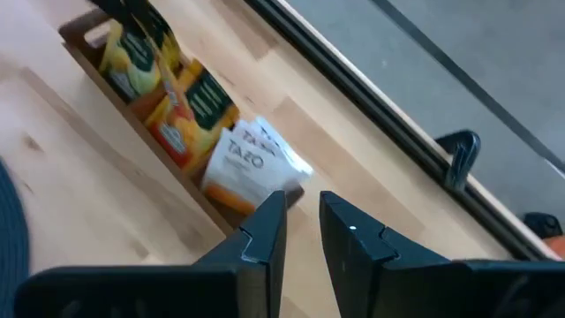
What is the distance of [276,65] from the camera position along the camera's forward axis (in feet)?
1.131

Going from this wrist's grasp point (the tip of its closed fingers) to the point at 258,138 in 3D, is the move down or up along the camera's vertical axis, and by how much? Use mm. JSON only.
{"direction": "up", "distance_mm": 35}

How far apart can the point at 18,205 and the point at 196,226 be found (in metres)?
0.158

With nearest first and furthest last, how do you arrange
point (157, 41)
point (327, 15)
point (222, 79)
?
1. point (157, 41)
2. point (222, 79)
3. point (327, 15)

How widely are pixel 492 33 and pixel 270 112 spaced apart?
1963 millimetres

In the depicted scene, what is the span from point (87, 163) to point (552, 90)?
2.288 meters

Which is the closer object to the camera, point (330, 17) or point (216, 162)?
point (216, 162)

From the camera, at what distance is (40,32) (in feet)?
0.974

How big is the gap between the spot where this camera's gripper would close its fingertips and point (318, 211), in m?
0.212

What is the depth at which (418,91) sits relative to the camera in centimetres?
146.2

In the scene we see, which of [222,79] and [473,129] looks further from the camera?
[473,129]

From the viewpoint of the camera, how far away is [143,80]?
262 millimetres

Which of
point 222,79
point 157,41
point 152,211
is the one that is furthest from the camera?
point 222,79

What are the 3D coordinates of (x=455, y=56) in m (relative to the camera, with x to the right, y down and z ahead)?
(0.965, -0.559, 1.572)

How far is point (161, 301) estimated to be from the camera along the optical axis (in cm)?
3.4

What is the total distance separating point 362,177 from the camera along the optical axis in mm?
335

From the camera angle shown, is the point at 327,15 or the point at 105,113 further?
the point at 327,15

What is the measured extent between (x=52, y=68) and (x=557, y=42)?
8.275 ft

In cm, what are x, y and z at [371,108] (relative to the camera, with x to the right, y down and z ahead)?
(10.8, -5.9, 34.2)

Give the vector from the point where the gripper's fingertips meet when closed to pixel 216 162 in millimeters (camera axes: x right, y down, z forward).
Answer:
(-67, -14, 146)

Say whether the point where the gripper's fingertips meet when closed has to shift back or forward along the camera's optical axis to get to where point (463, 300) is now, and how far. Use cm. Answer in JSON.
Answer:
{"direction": "back", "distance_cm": 7.1}

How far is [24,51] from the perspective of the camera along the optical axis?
0.951 feet

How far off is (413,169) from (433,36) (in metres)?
1.553

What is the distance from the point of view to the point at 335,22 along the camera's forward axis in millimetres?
1444

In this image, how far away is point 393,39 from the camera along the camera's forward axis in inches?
59.26

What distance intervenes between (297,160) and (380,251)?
0.615 ft

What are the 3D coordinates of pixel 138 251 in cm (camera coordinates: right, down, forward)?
(-13.6, 9.0, 27.1)
